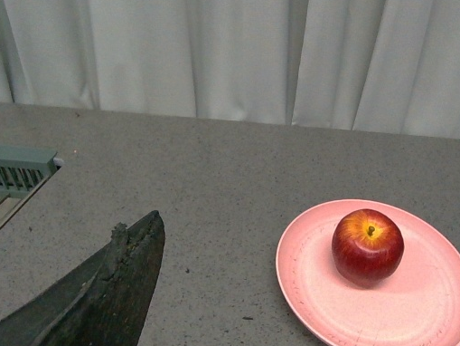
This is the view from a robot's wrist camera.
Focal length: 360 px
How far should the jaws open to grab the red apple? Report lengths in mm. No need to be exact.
76

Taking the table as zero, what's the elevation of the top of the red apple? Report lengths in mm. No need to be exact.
76

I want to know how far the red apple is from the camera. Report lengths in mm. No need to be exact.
382

